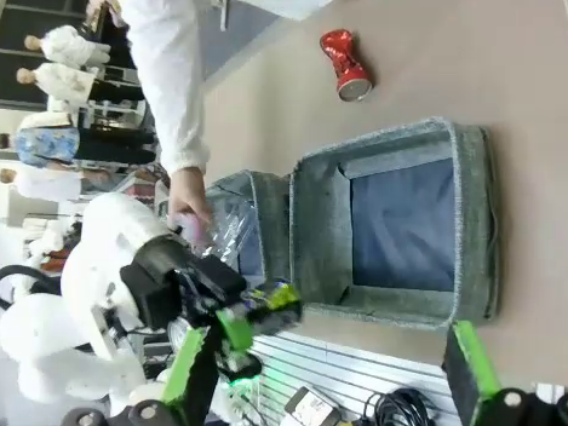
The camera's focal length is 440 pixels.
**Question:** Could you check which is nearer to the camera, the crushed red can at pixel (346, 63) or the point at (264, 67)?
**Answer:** The crushed red can at pixel (346, 63)

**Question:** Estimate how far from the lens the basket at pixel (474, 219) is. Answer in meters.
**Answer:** 0.414 meters

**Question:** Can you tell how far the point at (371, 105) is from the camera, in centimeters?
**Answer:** 63.0 centimeters

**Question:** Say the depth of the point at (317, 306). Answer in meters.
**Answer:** 0.586 meters

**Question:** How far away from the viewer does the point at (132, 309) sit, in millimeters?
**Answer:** 425 millimeters

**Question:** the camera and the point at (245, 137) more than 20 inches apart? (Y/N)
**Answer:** Y

